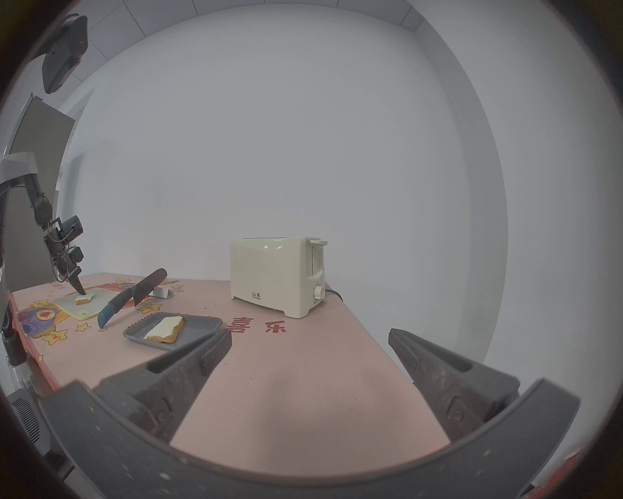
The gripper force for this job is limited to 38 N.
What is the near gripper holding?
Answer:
The near gripper is open and holding nothing.
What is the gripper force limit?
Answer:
38 N
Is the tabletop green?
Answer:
No, it's pink.
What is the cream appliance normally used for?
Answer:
Toasting bread
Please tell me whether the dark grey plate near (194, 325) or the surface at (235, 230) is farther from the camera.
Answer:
the surface at (235, 230)
